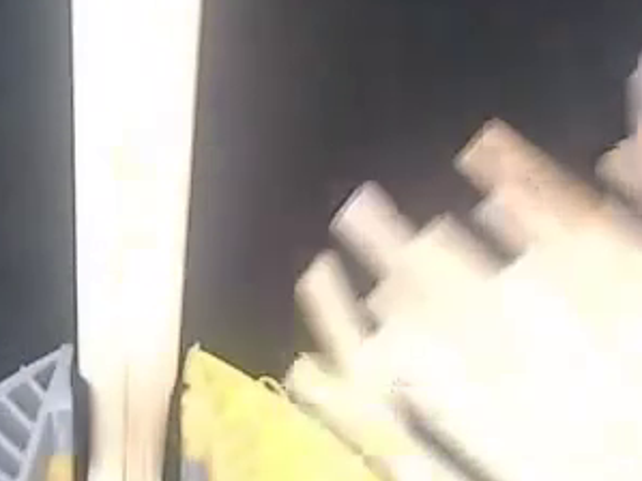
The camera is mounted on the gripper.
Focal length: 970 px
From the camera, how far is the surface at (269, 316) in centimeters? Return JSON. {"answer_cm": 20.1}
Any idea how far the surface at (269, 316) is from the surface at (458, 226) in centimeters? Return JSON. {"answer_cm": 4.4}
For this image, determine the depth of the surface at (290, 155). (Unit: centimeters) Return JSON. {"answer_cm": 19.7}
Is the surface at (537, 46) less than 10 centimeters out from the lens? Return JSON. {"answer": false}
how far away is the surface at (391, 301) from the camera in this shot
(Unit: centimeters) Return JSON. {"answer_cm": 20.7}
